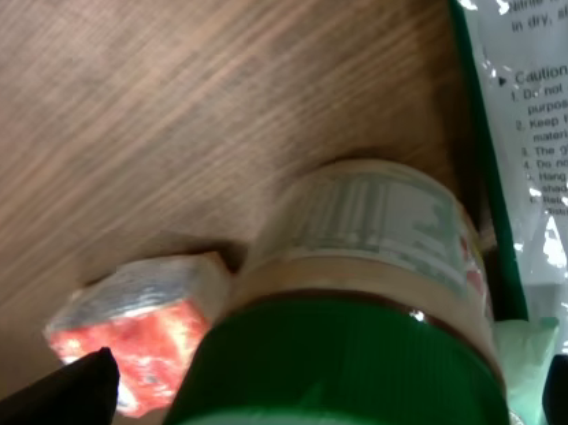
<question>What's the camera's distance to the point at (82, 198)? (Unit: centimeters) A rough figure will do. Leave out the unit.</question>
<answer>17</answer>
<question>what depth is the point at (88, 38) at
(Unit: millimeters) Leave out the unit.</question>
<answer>134</answer>
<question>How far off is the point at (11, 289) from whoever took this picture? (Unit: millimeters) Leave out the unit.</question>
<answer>207</answer>
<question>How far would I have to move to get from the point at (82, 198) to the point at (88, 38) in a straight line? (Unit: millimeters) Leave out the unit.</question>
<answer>58</answer>
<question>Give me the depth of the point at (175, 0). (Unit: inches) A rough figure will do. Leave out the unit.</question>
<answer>5</answer>
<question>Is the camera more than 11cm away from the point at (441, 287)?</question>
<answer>no</answer>
